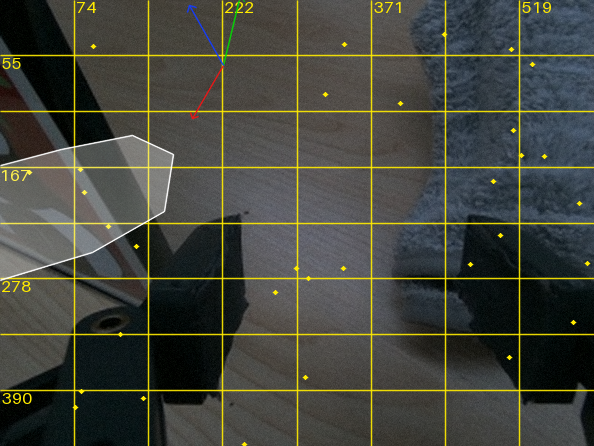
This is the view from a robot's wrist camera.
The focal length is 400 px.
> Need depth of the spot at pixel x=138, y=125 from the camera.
251 mm.
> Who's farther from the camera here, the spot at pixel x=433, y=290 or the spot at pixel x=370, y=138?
It would be the spot at pixel x=370, y=138.
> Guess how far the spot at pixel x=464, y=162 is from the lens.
Around 167 mm.
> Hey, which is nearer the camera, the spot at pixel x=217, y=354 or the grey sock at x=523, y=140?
It's the spot at pixel x=217, y=354.
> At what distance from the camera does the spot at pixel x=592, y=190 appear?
That's 111 mm.
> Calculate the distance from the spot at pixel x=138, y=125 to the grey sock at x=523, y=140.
roughly 215 mm
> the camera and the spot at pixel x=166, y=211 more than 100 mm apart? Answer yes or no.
Yes
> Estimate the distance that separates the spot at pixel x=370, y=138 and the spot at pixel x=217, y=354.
157 mm
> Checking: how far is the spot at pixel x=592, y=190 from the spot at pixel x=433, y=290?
I get 56 mm.
